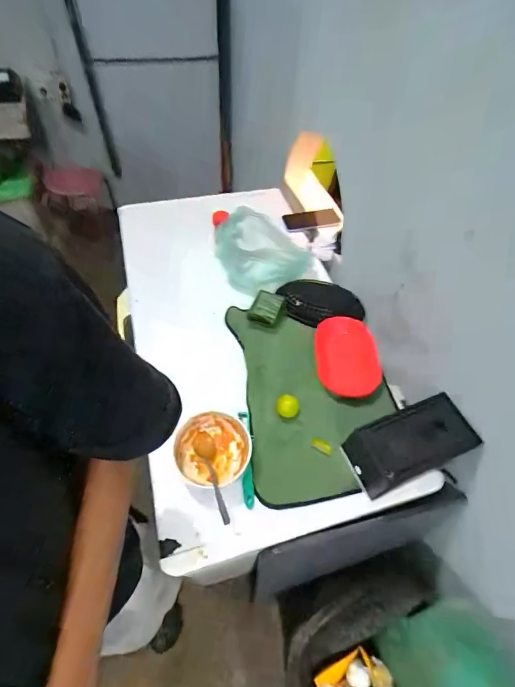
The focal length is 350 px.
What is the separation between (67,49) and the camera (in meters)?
1.24

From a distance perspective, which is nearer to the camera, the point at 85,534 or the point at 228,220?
the point at 85,534

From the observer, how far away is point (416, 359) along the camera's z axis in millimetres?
852

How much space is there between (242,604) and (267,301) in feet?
3.00

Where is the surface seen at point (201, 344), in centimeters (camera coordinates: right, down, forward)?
(-12.9, 0.2, 81.1)

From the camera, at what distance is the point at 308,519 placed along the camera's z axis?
60.0 cm

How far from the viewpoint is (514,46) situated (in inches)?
8.76

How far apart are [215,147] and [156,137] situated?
1.073 ft

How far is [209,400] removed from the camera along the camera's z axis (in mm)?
800

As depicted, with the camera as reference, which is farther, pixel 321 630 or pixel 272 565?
pixel 272 565

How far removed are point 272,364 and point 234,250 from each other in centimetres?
29.7

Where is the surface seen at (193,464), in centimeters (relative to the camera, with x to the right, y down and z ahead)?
(-11.1, 21.2, 61.5)

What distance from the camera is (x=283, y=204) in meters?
0.98

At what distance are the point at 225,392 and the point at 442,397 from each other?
17.12 inches

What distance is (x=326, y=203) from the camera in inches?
38.43

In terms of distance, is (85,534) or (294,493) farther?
(294,493)

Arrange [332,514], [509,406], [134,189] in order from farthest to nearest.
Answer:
1. [134,189]
2. [509,406]
3. [332,514]

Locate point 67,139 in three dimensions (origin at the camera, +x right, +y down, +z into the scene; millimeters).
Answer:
(-751, -805, 1398)

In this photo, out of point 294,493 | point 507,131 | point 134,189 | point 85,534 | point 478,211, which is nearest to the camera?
point 507,131

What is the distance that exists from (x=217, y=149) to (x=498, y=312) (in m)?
0.89

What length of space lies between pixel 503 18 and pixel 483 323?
2.159 ft

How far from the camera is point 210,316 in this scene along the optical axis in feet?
2.62

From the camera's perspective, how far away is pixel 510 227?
0.52 m
